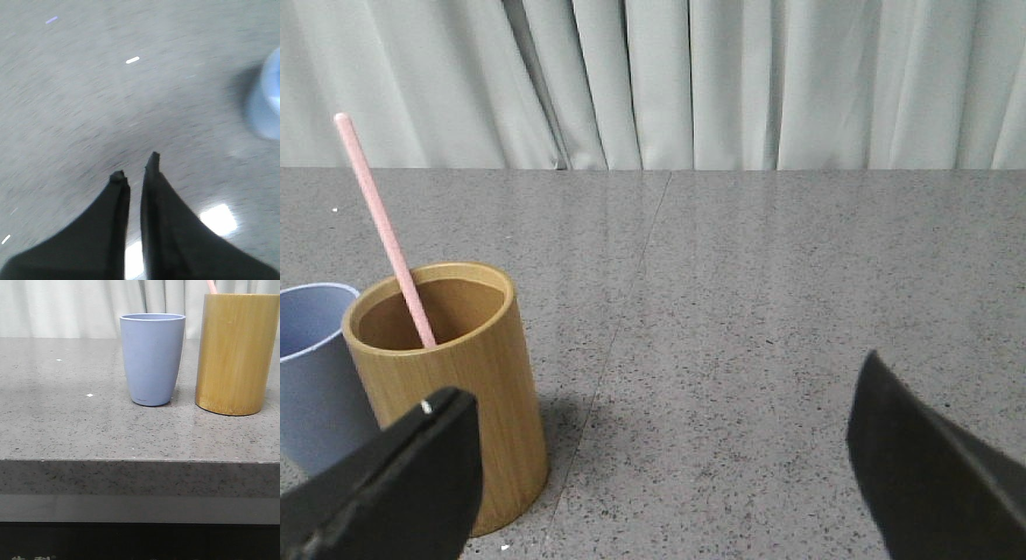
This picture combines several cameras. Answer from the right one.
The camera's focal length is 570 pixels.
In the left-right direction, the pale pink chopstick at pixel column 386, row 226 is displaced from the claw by 144mm left.
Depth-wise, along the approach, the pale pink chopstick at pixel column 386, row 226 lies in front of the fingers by 195mm.
